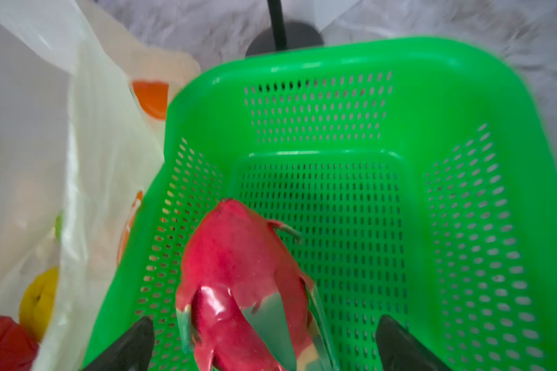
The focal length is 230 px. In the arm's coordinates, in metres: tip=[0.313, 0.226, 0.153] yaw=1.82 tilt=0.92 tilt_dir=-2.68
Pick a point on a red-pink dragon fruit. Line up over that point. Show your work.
Red-pink dragon fruit: pixel (241, 278)
Going straight down, the gripper lands at: (281, 322)
Offset right in the picture ≈ -0.022 m
Offset up in the picture ≈ 0.022 m
Picture right, in the arm's axes = (cos(yaw), sin(yaw)) = (cos(1.82), sin(1.82)) = (-0.247, 0.969)
Picture up, in the arm's axes = (-sin(yaw), cos(yaw)) = (-0.969, -0.247)
Move = offset right × picture right + offset up × picture up = -0.022 × (-0.247, 0.969) + 0.022 × (-0.969, -0.247) = (-0.016, -0.027) m
Target = tip + move = (0.313, 0.226) + (-0.016, -0.027) = (0.297, 0.199) m
Distance to move = √((-0.016)² + (-0.027)²) = 0.031 m
Lined up to begin with (within 0.02 m)? 0.031 ≥ 0.02, so no
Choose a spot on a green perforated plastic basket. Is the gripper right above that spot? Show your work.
Green perforated plastic basket: pixel (470, 104)
Going straight down, the gripper lands at: (281, 322)
Offset right in the picture ≈ 0.141 m
Offset up in the picture ≈ 0.132 m
Picture right, in the arm's axes = (cos(yaw), sin(yaw)) = (cos(1.82), sin(1.82)) = (-0.247, 0.969)
Picture up, in the arm's axes = (-sin(yaw), cos(yaw)) = (-0.969, -0.247)
Move = offset right × picture right + offset up × picture up = 0.141 × (-0.247, 0.969) + 0.132 × (-0.969, -0.247) = (-0.163, 0.104) m
Target = tip + move = (0.313, 0.226) + (-0.163, 0.104) = (0.150, 0.330) m
Distance to move = √((-0.163)² + 0.104²) = 0.193 m
Lined up (within 0.02 m)? 0.193 ≥ 0.02, so no
